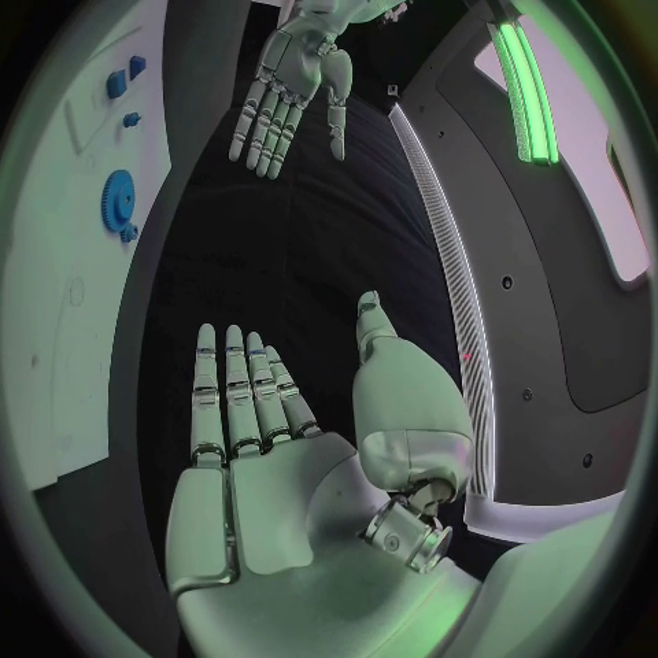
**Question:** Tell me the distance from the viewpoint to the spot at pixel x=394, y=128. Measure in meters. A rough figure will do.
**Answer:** The spot at pixel x=394, y=128 sits about 1.81 meters away.

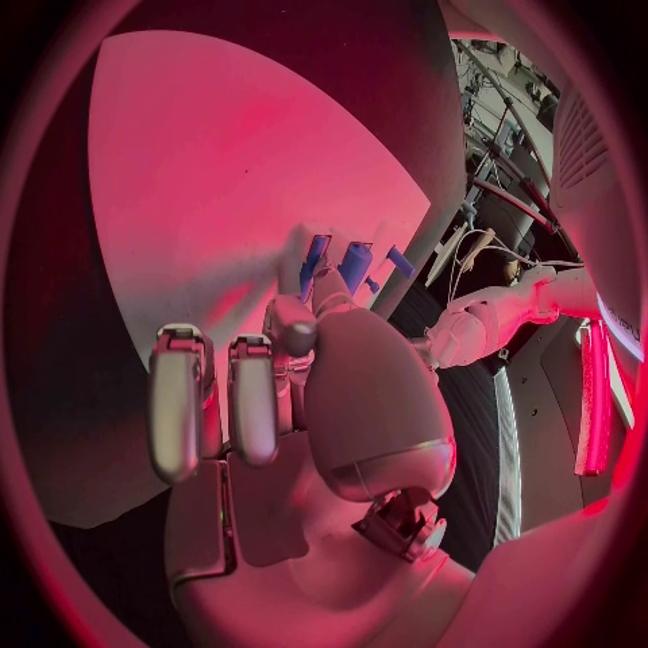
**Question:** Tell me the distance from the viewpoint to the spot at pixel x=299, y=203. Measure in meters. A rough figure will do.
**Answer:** The spot at pixel x=299, y=203 sits about 0.10 meters away.

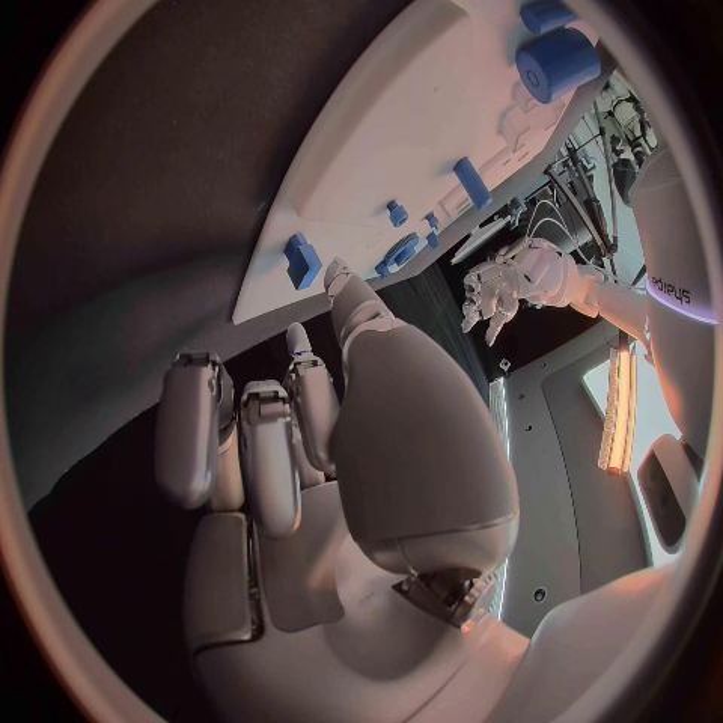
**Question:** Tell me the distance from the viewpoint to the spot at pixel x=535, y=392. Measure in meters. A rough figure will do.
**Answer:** The spot at pixel x=535, y=392 sits about 1.88 meters away.

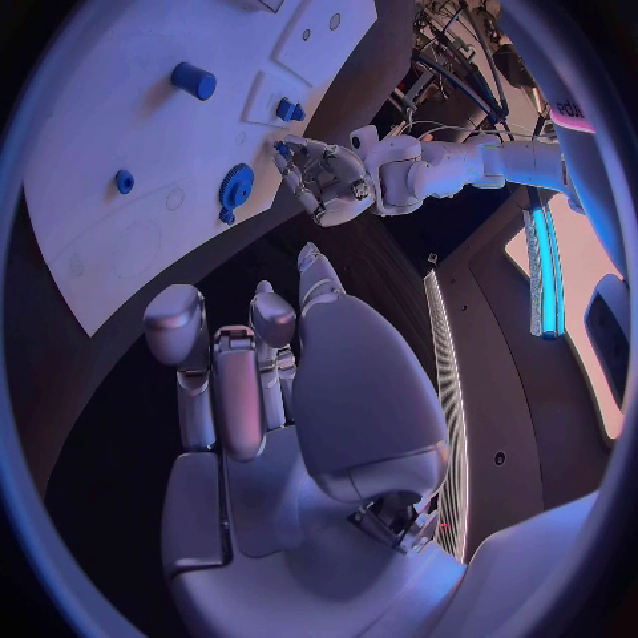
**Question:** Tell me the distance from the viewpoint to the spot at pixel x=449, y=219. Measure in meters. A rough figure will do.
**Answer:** The spot at pixel x=449, y=219 sits about 2.14 meters away.

